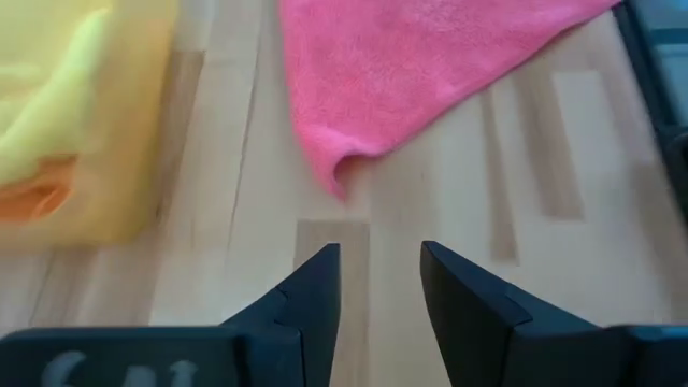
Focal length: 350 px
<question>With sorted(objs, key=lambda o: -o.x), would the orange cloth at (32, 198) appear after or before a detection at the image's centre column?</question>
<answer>after</answer>
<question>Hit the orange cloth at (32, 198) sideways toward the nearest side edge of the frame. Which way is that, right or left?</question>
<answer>left</answer>
